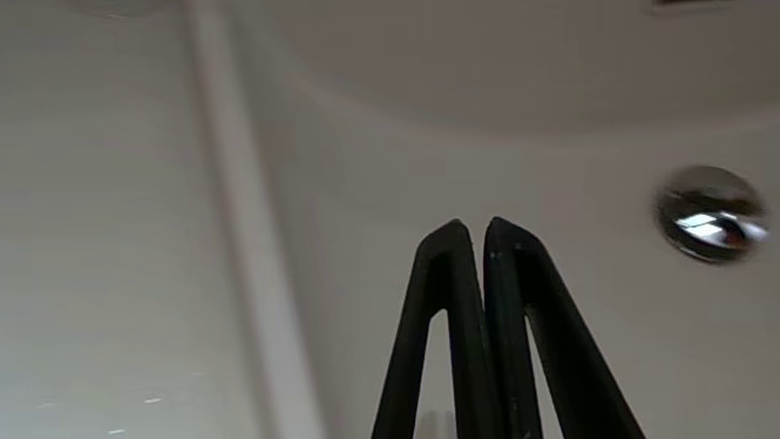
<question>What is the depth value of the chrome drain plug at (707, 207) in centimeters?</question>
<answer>48</answer>
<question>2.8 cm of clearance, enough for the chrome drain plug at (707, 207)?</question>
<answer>No</answer>
